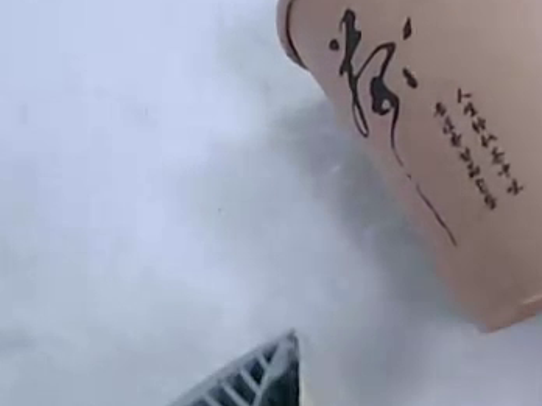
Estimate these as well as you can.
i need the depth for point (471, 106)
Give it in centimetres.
12.3

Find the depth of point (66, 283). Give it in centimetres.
17.8

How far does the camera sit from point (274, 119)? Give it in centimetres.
18.9

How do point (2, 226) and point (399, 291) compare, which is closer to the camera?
point (399, 291)

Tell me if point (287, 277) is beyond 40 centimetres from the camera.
Nope

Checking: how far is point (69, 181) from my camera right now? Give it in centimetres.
19.1

